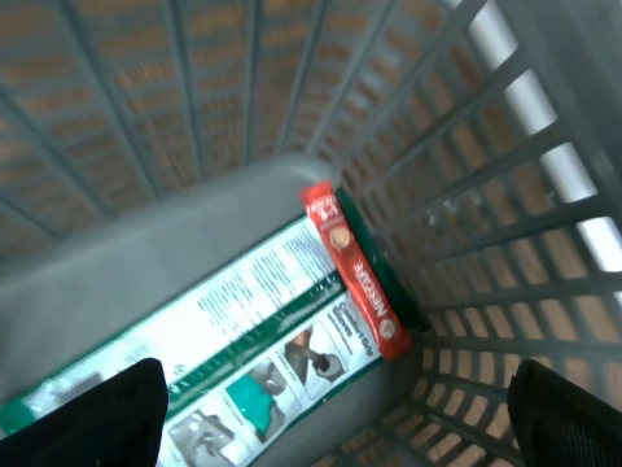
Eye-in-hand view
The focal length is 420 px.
Query: Could you estimate how far the point at x=366, y=372 is from the camera?
Result: 338 mm
Query: Which is closer: the point at x=47, y=433, the point at x=141, y=97?
Result: the point at x=47, y=433
Query: camera to the point at x=131, y=319 distance pls
Result: 319 mm
Query: How far is the point at x=312, y=418 from where the picture was taken?
Result: 324 mm
Query: In this image, is the point at x=577, y=108 over 300 mm away from the camera?
Result: nope
Query: Tell me the distance between the camera and the point at x=354, y=26.
Result: 227 mm
Query: Find the real distance, not the image one, between the point at x=141, y=97 and the point at x=312, y=418.
Result: 253 mm
